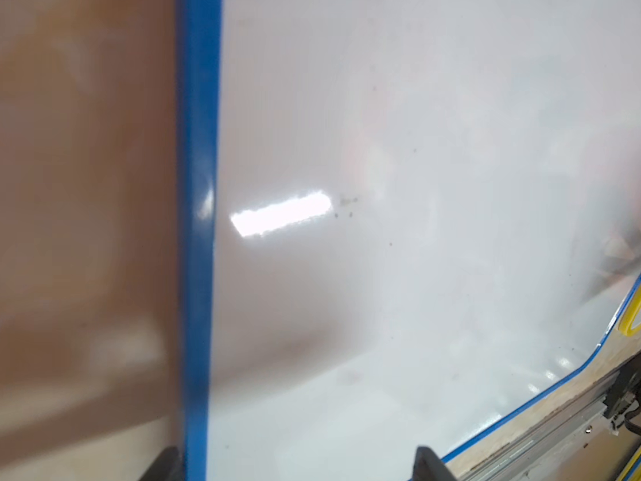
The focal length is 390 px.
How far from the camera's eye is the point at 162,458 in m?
0.09

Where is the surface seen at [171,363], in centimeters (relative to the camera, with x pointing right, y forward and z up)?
(-3.8, 9.5, -2.9)

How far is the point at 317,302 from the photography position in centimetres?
10.9

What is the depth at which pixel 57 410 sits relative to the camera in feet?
0.28

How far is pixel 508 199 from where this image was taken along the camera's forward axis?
128 millimetres

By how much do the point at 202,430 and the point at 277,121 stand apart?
8.6 centimetres

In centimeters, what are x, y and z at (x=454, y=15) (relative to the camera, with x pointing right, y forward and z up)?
(2.9, 8.6, 4.6)

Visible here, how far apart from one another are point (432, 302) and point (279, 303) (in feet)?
0.19

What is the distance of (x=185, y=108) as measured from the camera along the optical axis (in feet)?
0.23

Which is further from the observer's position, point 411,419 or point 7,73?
point 411,419

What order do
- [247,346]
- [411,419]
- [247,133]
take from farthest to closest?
[411,419] > [247,346] > [247,133]

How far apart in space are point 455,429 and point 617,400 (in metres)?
0.29

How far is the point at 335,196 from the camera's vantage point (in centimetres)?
9.3

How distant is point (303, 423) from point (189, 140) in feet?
0.33

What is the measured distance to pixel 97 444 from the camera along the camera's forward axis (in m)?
0.09

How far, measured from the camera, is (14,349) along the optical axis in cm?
7.4

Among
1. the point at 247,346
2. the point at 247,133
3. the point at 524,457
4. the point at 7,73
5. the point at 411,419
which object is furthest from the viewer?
the point at 524,457

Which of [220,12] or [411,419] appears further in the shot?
[411,419]

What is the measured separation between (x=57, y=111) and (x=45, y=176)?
11mm

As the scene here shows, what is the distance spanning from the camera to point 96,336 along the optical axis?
0.267ft

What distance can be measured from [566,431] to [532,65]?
367mm

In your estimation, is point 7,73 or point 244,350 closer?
point 7,73

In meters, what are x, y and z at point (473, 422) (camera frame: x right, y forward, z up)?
(0.085, 0.219, -0.095)
